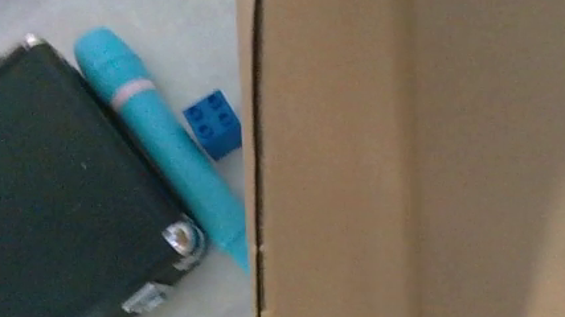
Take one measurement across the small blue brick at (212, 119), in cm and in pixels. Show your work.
Real size ~ 4.5 cm
Edges: (200, 99), (231, 151)
Apparent size = sqrt((231 - 200)**2 + (151 - 99)**2) = 61 px
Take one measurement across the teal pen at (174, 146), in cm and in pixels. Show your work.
Real size ~ 3.2 cm
Edges: (154, 162), (189, 135)
Apparent size = sqrt((189 - 154)**2 + (162 - 135)**2) = 44 px
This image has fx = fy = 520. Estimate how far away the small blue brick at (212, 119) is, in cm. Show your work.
Distance = focal length * real size / apparent size = 520 * 4.5 / 61 = 38.4 cm
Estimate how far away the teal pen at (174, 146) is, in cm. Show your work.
Distance = focal length * real size / apparent size = 520 * 3.2 / 44 = 37.8 cm
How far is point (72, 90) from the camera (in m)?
0.360
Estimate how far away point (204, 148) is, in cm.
36.9
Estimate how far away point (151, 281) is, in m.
0.325
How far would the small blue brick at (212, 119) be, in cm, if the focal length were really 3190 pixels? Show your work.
Distance = focal length * real size / apparent size = 3190 * 4.5 / 61 = 235.3 cm
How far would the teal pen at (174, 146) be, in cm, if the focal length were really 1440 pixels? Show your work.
Distance = focal length * real size / apparent size = 1440 * 3.2 / 44 = 104.7 cm
